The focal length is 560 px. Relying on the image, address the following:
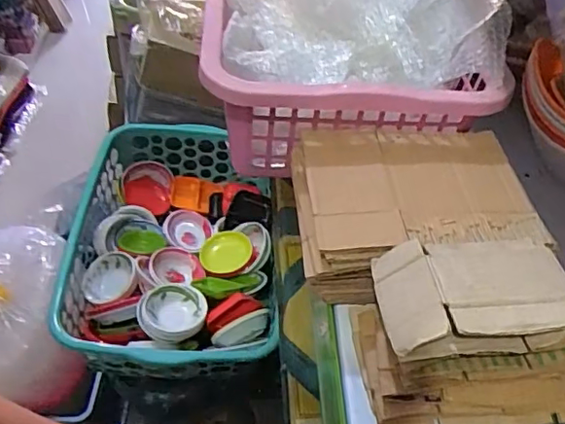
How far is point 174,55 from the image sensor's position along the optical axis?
1.004 m

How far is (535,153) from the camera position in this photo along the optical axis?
2.224 ft

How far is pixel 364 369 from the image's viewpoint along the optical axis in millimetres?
477

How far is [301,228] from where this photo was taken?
529 millimetres

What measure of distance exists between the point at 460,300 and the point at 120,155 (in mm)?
787

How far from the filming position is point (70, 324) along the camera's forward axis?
816 millimetres

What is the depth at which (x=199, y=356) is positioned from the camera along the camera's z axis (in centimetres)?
74.6

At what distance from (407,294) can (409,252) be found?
0.039m

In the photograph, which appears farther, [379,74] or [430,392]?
[379,74]

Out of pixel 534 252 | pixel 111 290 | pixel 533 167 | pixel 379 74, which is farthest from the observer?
pixel 111 290

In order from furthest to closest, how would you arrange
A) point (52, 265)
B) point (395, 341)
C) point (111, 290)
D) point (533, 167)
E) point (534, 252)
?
point (52, 265) > point (111, 290) > point (533, 167) > point (534, 252) > point (395, 341)

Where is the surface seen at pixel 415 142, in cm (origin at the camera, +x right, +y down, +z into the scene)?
(13.4, -7.0, 56.5)

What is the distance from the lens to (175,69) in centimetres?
103.0

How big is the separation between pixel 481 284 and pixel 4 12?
2.590 meters

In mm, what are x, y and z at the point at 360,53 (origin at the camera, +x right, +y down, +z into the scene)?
(83, -170, 601)

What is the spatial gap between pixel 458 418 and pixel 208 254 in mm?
520

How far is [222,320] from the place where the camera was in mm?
805

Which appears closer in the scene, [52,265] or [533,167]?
[533,167]

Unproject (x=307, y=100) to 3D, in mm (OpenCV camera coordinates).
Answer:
(23, -103, 519)

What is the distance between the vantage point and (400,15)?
0.619 metres

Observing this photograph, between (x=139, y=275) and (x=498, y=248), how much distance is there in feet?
1.879

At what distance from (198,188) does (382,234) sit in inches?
26.44
